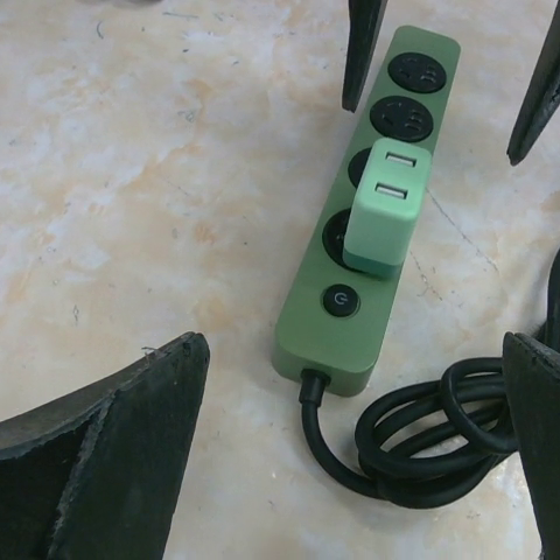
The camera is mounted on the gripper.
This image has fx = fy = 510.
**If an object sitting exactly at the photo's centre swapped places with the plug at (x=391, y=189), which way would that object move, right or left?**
right

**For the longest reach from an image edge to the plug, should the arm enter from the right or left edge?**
left

